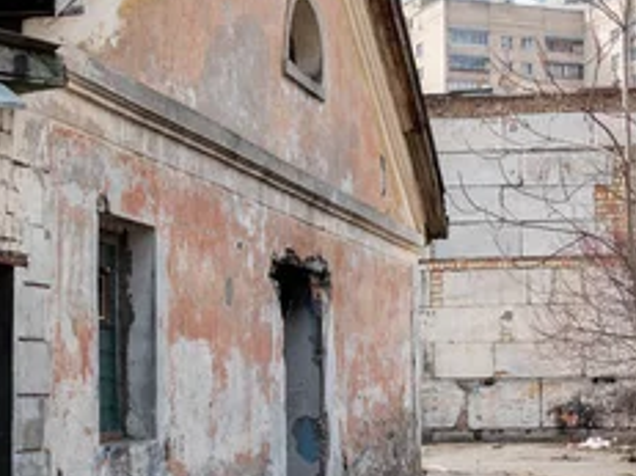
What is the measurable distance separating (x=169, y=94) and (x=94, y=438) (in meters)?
2.66

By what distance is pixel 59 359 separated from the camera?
27.3 ft

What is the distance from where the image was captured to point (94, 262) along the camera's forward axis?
8.84 meters

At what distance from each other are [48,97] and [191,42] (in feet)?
8.37

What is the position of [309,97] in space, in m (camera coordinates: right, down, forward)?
(-0.08, -1.38, 13.79)

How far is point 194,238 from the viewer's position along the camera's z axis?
10648 millimetres

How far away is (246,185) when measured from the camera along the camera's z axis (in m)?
11.9

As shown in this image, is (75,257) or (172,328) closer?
(75,257)

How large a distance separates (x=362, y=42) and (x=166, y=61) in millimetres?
6260

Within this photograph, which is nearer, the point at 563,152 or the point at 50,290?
the point at 50,290

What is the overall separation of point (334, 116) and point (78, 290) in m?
6.58

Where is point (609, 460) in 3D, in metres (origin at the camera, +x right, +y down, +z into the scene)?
(4.99, 3.82, 23.60)

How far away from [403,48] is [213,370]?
6.88m

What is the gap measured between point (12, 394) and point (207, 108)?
3765 millimetres

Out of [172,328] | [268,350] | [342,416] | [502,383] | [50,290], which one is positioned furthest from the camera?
[502,383]

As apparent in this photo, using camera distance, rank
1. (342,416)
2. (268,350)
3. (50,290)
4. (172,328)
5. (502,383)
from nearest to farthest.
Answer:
(50,290) < (172,328) < (268,350) < (342,416) < (502,383)

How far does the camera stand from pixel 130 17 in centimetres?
948

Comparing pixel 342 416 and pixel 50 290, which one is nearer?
pixel 50 290

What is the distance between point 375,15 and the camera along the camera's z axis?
16152mm

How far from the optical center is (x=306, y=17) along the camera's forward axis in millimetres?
14039

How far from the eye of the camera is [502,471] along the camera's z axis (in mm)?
21594

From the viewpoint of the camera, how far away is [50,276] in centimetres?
822

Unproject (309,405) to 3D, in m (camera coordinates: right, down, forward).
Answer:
(-0.09, 1.76, 14.46)
